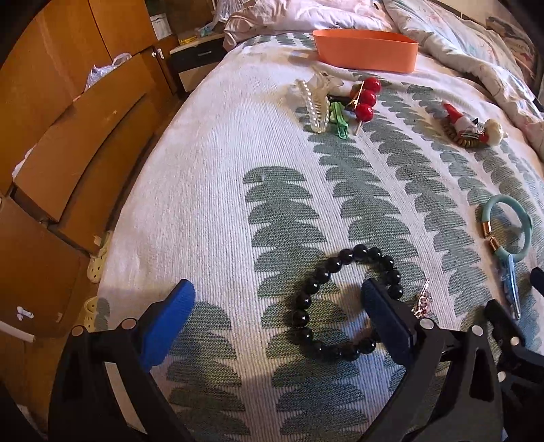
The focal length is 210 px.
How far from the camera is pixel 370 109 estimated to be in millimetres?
172

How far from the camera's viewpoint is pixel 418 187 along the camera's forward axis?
14.1cm

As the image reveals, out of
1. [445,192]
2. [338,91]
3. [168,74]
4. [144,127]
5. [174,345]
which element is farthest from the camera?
[168,74]

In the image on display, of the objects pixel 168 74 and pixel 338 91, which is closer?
pixel 338 91

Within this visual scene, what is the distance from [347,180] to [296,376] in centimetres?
13.6

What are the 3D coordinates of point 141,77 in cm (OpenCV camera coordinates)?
(-61.6, -67.5, 66.7)

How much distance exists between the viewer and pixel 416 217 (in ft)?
0.42

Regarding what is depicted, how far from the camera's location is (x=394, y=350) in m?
0.06

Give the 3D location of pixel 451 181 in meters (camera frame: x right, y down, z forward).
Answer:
(0.162, -0.036, 0.137)

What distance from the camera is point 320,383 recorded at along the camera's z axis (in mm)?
82

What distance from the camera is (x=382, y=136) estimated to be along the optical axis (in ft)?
0.58

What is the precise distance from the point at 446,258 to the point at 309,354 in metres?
0.11

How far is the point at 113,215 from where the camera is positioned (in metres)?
0.75

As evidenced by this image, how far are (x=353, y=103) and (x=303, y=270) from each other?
0.17m

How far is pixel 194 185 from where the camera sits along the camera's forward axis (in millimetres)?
165

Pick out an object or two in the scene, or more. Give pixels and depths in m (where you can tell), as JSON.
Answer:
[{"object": "red berry hairpin", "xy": [366, 99], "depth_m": 0.171}, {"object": "bed", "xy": [211, 190], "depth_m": 0.157}, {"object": "black bead bracelet", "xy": [343, 303]}, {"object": "small green clip", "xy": [338, 117], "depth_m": 0.188}]

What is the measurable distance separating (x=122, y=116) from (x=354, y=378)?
997 millimetres

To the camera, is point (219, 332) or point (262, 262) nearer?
point (219, 332)
